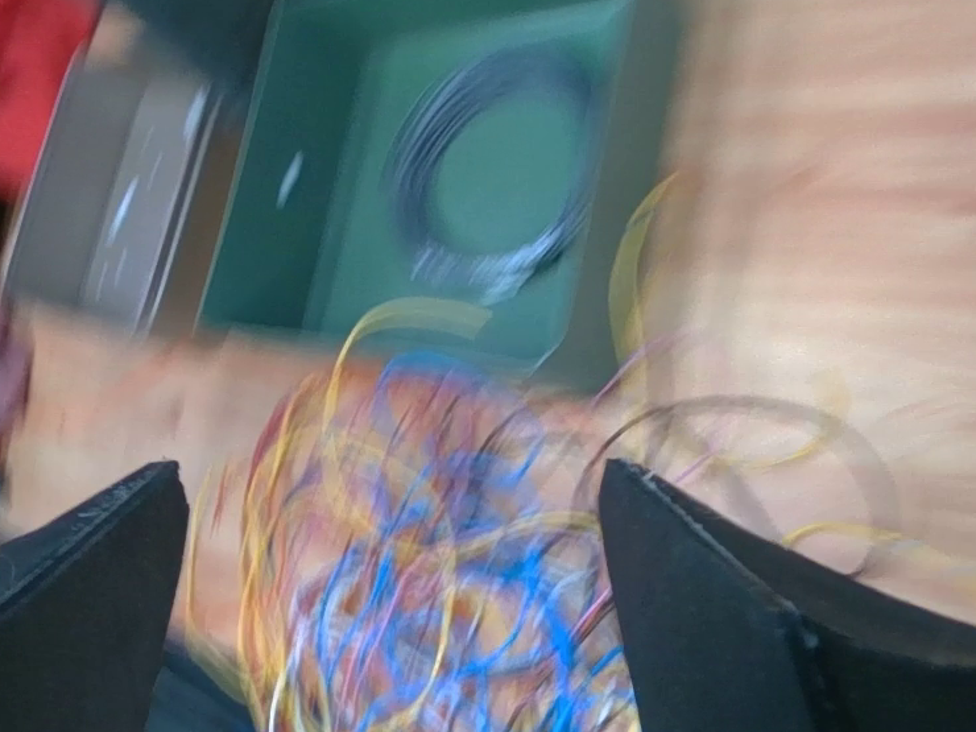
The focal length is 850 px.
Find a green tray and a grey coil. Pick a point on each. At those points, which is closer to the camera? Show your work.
Green tray: at (381, 27), depth: about 46.1 cm
Grey coil: at (534, 69), depth: about 39.8 cm
Depths: 39.8 < 46.1
Closer to the camera: grey coil
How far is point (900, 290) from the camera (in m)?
0.285
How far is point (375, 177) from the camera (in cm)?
45.5
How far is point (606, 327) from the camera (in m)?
0.321
